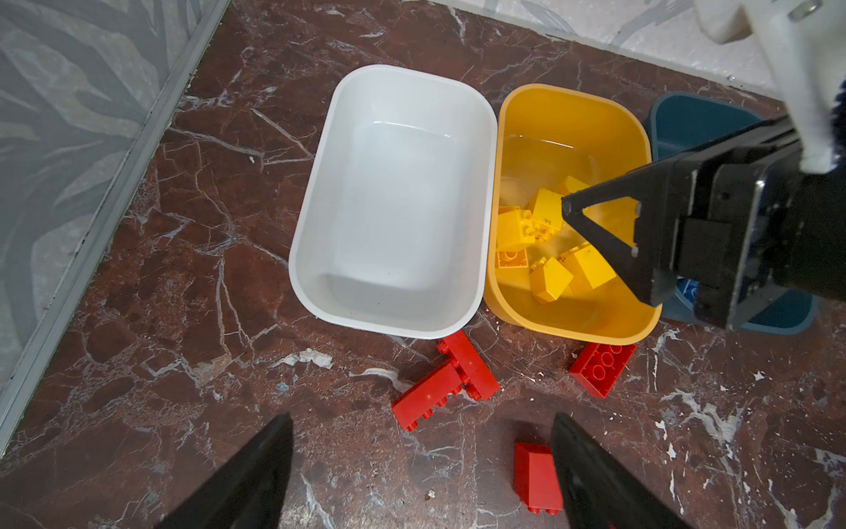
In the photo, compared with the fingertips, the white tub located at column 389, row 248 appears higher.
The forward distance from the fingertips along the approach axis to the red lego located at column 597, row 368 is 157 millimeters.
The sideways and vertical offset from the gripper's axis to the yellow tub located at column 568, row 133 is 183 millimeters right and 58 millimeters up.
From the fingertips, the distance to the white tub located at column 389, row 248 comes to 236 millimeters.
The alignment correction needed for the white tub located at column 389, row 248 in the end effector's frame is 31 millimeters left and 42 millimeters down.
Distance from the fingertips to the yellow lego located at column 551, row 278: 242 millimeters.
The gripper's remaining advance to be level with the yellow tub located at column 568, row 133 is 323 millimeters.
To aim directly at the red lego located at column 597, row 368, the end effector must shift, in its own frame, down.
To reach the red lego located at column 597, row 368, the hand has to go right.
